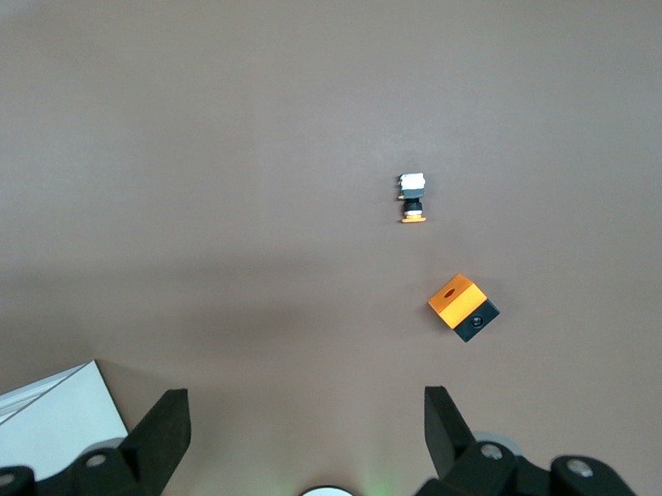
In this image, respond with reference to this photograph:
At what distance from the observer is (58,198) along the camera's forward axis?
2.164ft

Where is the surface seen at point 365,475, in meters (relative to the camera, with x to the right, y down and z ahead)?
(0.059, 0.417, 0.732)

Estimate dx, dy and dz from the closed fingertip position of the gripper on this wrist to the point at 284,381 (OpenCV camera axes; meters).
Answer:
(-0.075, 0.174, 0.542)

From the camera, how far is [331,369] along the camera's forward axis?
2.305ft

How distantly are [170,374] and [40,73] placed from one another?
0.537m

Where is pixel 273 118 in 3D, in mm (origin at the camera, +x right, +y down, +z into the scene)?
(-96, -212, 644)

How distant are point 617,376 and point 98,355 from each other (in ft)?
3.013

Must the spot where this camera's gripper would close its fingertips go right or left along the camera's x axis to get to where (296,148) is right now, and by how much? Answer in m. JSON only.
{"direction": "left", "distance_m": 0.050}

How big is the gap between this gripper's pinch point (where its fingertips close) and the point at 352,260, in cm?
51.6

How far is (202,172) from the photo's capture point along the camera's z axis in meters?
0.655

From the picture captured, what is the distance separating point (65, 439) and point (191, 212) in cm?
38.2

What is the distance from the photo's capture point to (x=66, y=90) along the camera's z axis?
636 millimetres

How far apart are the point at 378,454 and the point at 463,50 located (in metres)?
0.708

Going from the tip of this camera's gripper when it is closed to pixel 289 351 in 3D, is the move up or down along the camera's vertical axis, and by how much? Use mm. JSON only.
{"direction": "down", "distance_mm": 119}

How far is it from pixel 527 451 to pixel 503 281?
1.064 ft

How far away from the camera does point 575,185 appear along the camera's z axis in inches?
25.95

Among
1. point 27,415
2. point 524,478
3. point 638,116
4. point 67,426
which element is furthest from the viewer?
point 638,116

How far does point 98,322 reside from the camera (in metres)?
0.689

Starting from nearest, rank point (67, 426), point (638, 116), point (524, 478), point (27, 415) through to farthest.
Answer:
point (524, 478)
point (27, 415)
point (67, 426)
point (638, 116)

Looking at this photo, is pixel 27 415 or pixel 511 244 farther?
pixel 511 244

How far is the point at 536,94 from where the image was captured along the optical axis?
639mm

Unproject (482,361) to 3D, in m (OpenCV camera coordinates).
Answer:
(0.262, 0.196, 0.701)

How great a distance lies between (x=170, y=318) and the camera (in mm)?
688

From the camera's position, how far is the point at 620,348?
698 millimetres

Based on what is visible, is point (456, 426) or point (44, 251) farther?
point (44, 251)

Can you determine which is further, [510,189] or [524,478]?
[510,189]

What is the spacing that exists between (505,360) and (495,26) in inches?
21.82
